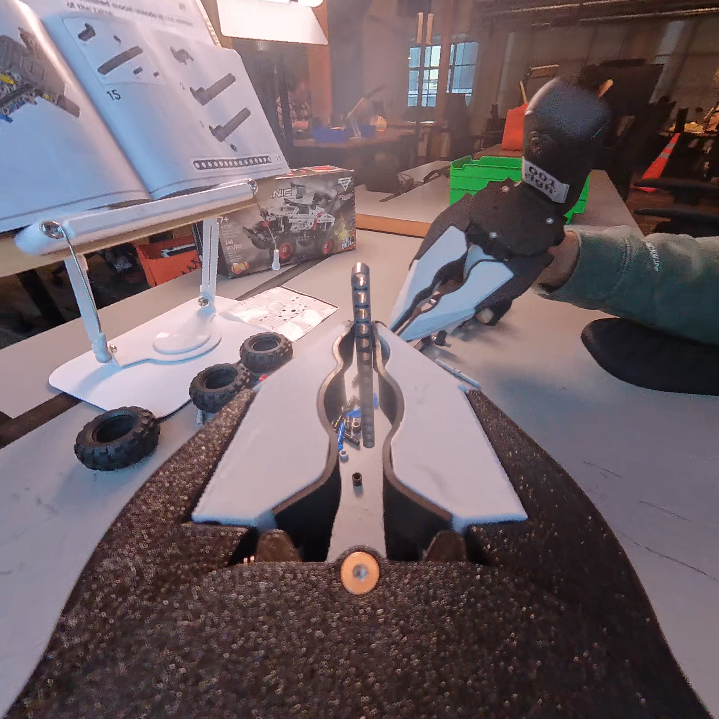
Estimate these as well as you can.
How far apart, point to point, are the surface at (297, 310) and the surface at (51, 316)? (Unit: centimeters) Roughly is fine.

about 184 cm

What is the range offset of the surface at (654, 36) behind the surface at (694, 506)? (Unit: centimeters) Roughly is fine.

about 431 cm

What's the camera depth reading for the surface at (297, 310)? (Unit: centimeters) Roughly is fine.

about 47 cm

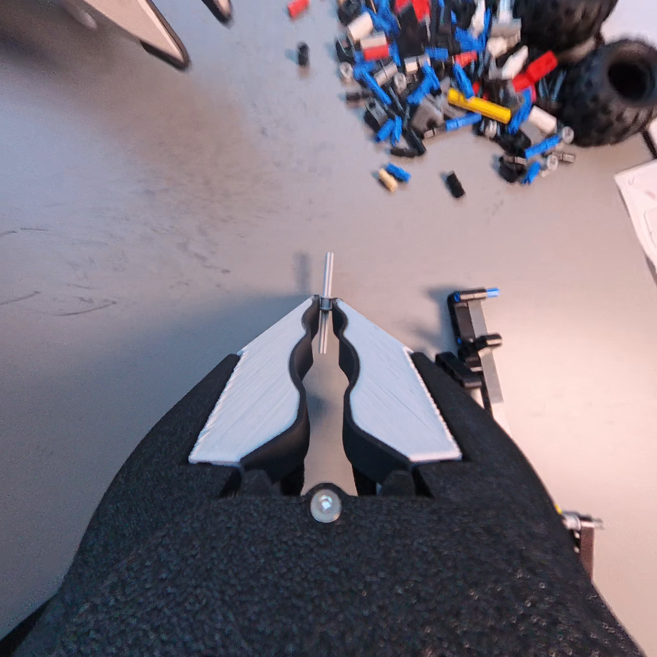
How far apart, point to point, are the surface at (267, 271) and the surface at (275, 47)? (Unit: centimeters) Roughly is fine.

about 14 cm

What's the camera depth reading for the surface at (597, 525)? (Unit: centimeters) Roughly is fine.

about 16 cm

